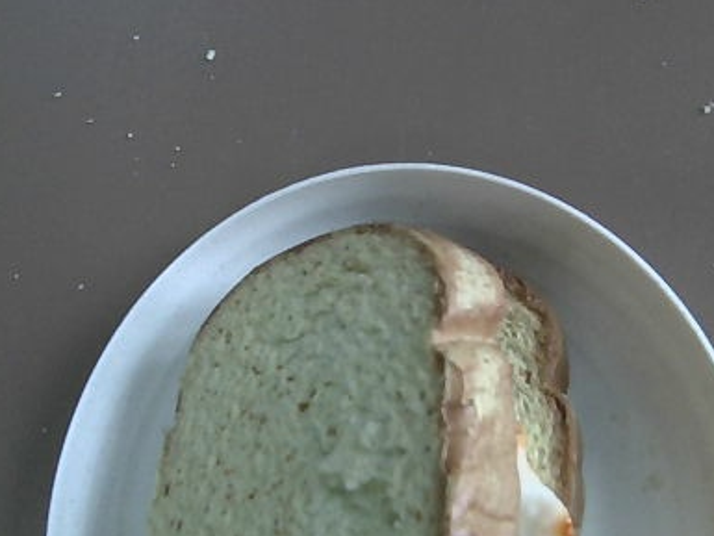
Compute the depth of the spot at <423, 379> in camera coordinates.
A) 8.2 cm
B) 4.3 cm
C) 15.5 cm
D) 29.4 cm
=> C) 15.5 cm
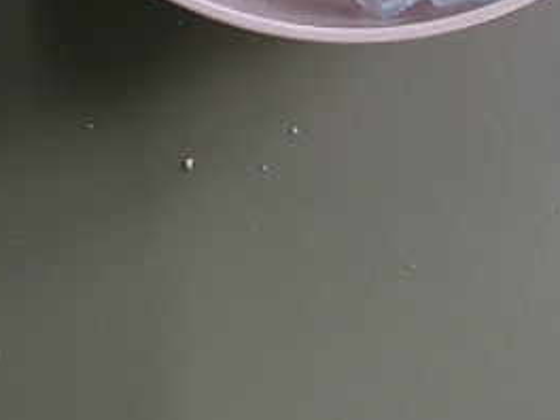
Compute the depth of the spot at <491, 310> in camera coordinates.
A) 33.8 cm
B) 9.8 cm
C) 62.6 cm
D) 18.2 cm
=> A) 33.8 cm
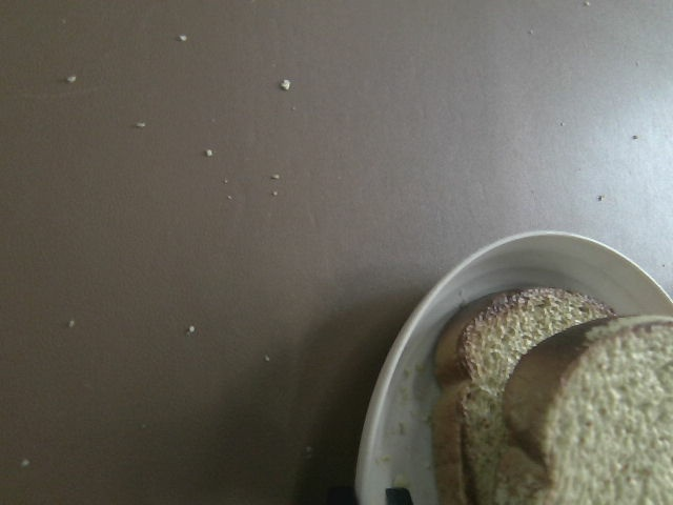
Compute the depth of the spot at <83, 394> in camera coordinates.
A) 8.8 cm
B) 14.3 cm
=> B) 14.3 cm
